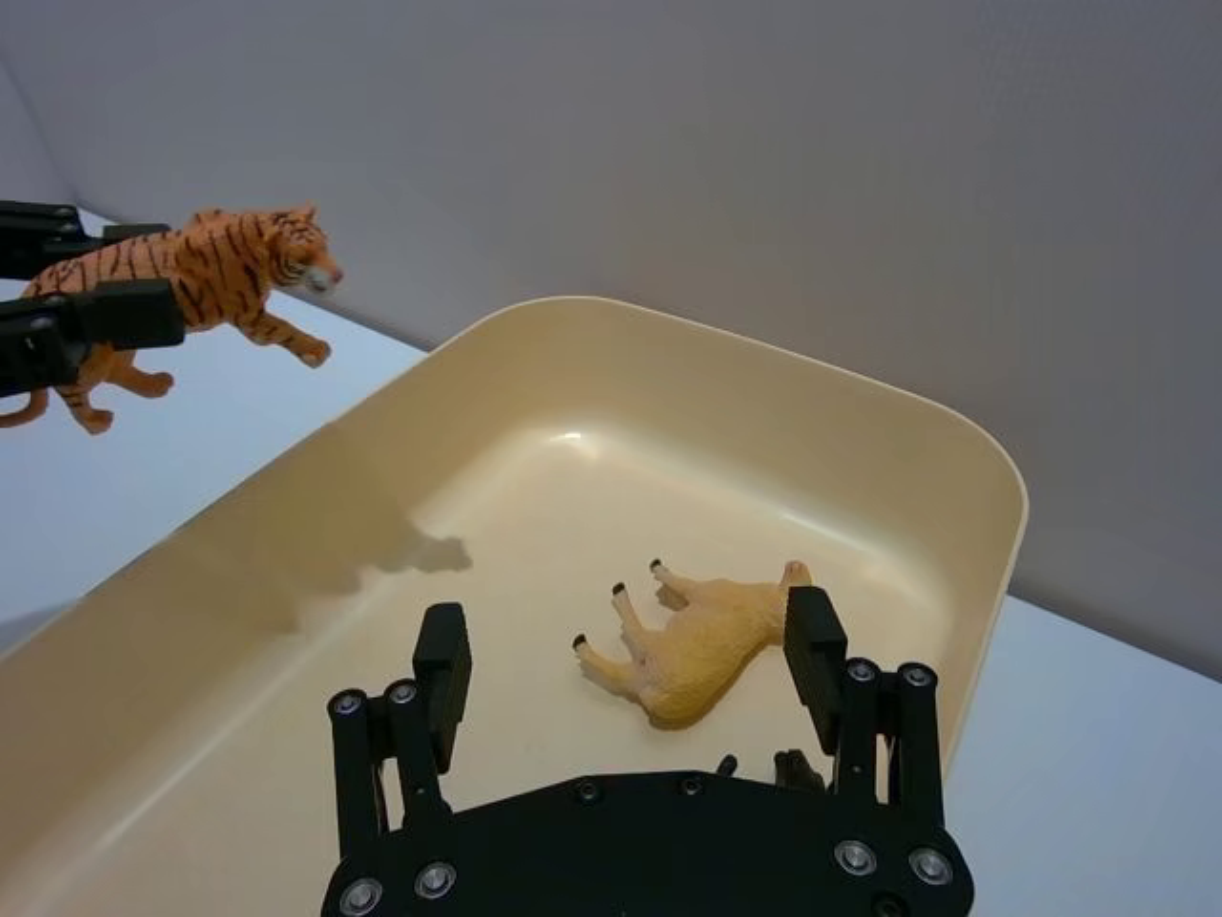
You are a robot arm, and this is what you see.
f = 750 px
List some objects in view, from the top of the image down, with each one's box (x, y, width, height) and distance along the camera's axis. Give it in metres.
- beige plastic bin: [0, 298, 1027, 619], 0.281 m
- yellow toy animal: [573, 560, 240, 164], 0.281 m

